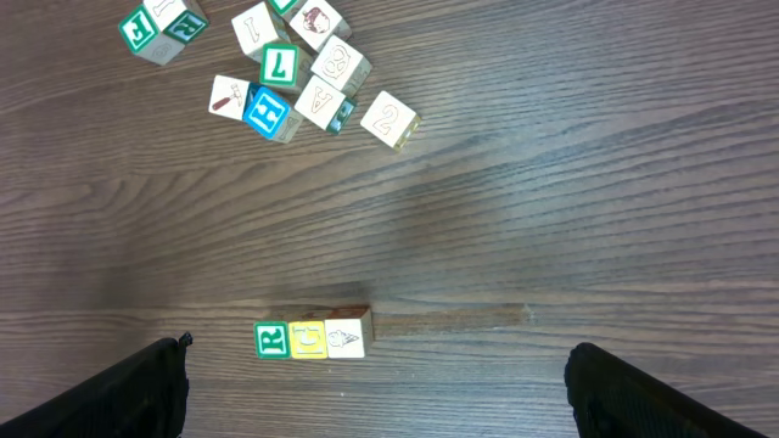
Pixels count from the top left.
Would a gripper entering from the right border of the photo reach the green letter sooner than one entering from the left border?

no

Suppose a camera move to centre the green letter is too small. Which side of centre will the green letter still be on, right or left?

left

